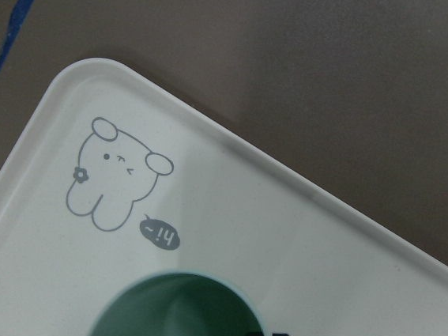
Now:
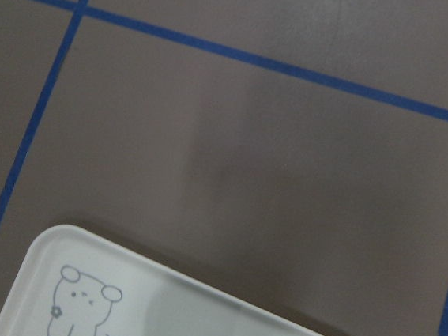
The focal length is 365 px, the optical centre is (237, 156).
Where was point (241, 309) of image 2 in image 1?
[330, 210]
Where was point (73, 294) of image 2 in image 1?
[106, 156]
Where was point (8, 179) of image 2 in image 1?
out of view
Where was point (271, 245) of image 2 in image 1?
[384, 135]
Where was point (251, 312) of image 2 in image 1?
[343, 216]
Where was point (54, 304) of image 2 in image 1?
[79, 165]
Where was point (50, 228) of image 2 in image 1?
[83, 60]
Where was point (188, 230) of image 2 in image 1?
[273, 97]
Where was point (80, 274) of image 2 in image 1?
[119, 132]
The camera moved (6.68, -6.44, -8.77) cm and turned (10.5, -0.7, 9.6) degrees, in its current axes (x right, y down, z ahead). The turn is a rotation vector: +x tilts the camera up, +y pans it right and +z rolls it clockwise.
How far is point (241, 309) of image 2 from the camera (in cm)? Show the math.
Match in image 1: (330, 210)
Lens distortion: small
With the camera's turn undone = (330, 210) rotated by (-10.5, 0.7, -9.6) degrees = (353, 263)
Shift in x = 353 - 241 = 112 px
Pixels from centre = 353 - 237 = 116 px
Depth = (focal length * move right - pixels from centre * move ahead) / shift = (365 * 6.68 - 116 * (-8.77)) / 112 = (2438.2 - (-1017.32)) / 112 = 3455.52 / 112 = 30.9 cm
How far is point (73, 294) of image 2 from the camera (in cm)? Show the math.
Match in image 1: (106, 156)
Lens distortion: small
With the camera's turn undone = (106, 156) rotated by (-10.5, 0.7, -9.6) degrees = (116, 245)
Shift in y = 245 - 294 = -49 px
Pixels from centre = 245 - 156 = 89 px
Depth = (focal length * move down - pixels from centre * move ahead) / shift = (365 * (-6.44) - 89 * (-8.77)) / (-49) = (-2350.6 - (-780.53)) / (-49) = -1570.07 / (-49) = 32.0 cm
